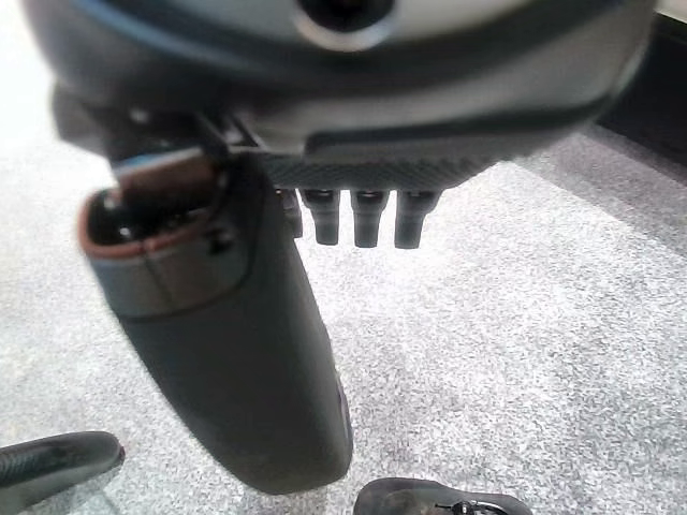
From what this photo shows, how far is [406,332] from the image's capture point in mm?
444

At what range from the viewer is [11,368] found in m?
0.490

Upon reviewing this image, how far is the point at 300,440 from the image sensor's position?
78 mm

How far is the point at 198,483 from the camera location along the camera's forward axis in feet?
1.296

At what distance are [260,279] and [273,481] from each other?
0.054 m

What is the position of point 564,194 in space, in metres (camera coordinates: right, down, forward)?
(0.345, -0.115, 0.508)

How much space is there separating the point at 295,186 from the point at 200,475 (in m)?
0.451

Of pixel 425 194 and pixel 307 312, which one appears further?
pixel 425 194

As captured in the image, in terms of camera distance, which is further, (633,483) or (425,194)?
(633,483)

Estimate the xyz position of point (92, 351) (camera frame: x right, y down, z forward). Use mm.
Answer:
(-377, 125, 486)

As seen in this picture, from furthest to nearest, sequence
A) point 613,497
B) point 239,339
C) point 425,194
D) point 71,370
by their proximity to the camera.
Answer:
point 71,370, point 613,497, point 425,194, point 239,339

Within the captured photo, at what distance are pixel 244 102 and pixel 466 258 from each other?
18.73 inches

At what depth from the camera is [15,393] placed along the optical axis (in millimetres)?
472

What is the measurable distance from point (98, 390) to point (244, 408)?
0.529 m

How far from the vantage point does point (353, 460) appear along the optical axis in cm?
38.8

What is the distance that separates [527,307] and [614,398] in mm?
137

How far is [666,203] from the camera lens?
0.477 meters

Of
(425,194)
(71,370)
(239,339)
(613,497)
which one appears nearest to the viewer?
(239,339)

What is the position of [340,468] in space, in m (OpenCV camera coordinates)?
(-0.001, 0.058, 0.094)

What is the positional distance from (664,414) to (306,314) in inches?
20.01

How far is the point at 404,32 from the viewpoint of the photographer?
1.67 inches

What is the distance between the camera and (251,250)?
0.060 meters

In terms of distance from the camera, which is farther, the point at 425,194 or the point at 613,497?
the point at 613,497
